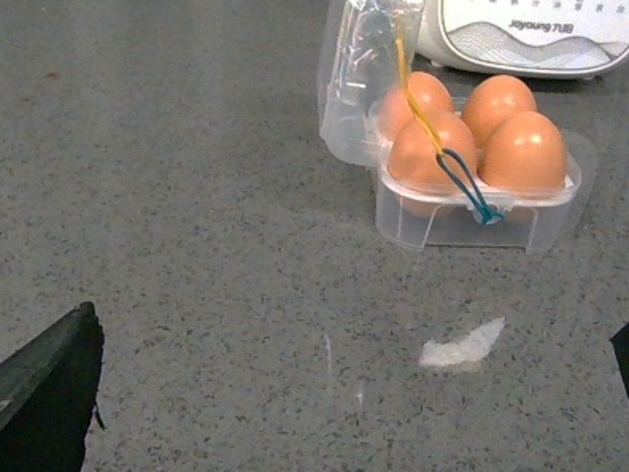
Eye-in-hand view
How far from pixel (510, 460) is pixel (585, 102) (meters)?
0.352 meters
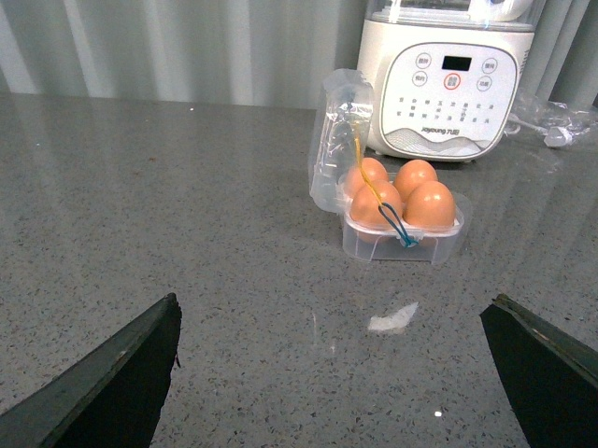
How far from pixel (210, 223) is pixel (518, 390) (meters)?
0.307 meters
